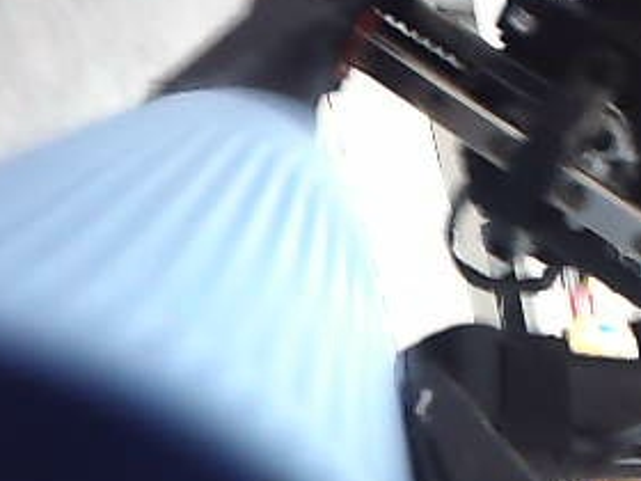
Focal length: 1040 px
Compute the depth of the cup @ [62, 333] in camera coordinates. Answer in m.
~0.080 meters
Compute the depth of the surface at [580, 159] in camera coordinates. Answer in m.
~0.253 meters
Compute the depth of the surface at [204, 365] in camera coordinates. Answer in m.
~0.083 meters
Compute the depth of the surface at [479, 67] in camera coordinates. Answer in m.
~0.263 meters
